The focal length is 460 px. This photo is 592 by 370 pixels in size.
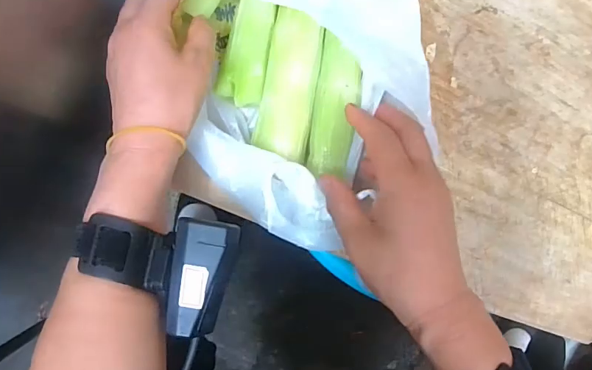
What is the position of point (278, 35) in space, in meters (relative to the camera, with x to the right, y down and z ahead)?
(-0.013, -0.108, 0.317)

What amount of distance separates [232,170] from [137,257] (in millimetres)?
95

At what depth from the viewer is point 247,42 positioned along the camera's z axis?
0.319m

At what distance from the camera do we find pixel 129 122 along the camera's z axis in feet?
0.853

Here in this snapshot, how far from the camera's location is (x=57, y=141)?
0.357 metres

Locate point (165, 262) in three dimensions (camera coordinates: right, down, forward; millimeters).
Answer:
(-73, 44, 247)

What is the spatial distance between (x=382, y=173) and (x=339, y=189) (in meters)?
0.034

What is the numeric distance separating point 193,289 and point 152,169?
7.2cm

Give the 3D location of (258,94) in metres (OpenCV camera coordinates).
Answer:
(-0.027, -0.065, 0.323)

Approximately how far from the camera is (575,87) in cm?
33.9

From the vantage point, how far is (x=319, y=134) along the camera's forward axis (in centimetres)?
32.4

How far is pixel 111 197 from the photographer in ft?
0.788

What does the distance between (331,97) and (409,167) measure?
0.088 m

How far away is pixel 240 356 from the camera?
2.380 ft

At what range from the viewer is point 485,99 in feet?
1.133

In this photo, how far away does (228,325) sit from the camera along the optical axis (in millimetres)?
707

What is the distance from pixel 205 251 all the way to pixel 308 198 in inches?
3.58
